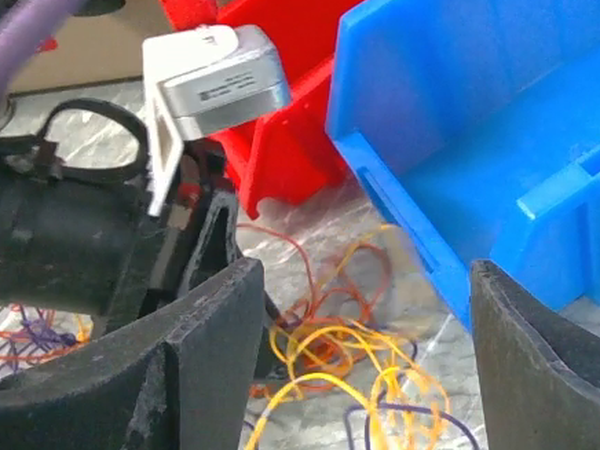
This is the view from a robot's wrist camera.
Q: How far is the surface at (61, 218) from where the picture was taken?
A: That's 23.2 centimetres.
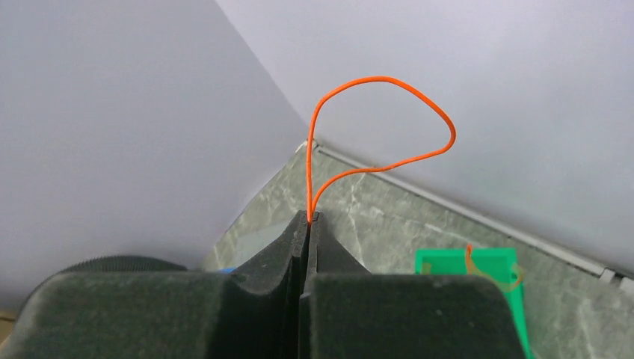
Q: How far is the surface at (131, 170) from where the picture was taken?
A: That's 59.9 centimetres.
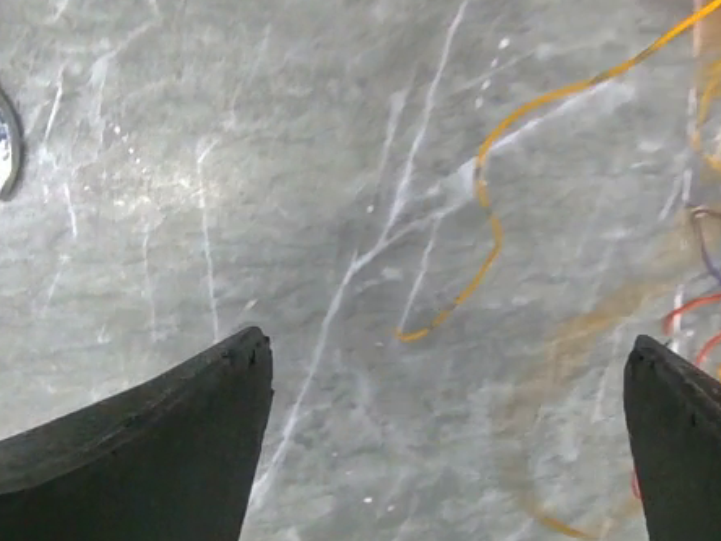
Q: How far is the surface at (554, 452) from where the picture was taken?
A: That's 32.2 centimetres.
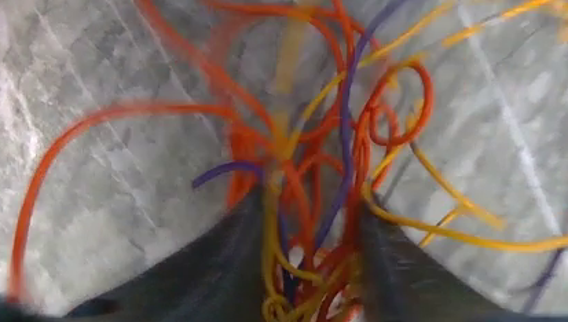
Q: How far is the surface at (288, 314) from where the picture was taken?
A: That's 14.0 centimetres.
